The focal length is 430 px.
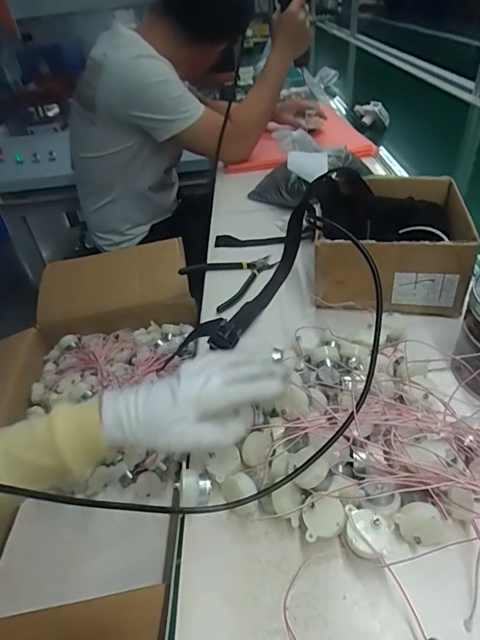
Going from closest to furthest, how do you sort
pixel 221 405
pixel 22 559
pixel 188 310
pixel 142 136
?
pixel 221 405 → pixel 22 559 → pixel 188 310 → pixel 142 136

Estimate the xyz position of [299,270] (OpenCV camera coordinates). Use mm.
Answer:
(91, -76, 650)

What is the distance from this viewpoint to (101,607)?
0.395m

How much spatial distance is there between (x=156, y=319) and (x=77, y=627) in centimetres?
43.9

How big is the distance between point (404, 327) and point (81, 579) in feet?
1.572

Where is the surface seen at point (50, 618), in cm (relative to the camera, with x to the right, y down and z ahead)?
(-17.2, 27.2, 39.1)

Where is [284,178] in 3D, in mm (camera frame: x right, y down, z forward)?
(84, -268, 805)

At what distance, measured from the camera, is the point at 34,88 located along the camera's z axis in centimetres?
151.0

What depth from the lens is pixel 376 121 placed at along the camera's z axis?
1.174 metres

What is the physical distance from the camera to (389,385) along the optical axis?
1.356 feet

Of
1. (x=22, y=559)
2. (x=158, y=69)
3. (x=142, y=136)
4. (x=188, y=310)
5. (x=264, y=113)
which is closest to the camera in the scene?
(x=22, y=559)

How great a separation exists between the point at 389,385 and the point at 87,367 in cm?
44.8

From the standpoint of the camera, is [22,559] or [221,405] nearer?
[221,405]

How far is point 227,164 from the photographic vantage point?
1024 millimetres

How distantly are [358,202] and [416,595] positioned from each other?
484 millimetres

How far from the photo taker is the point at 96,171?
3.202ft

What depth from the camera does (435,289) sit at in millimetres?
513

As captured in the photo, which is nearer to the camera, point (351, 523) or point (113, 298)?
point (351, 523)

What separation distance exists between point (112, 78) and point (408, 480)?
2.786 ft

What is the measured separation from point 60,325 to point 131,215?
463mm

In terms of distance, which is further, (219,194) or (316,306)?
(219,194)

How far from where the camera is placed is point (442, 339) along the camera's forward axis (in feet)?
1.695

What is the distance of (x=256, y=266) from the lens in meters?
0.663
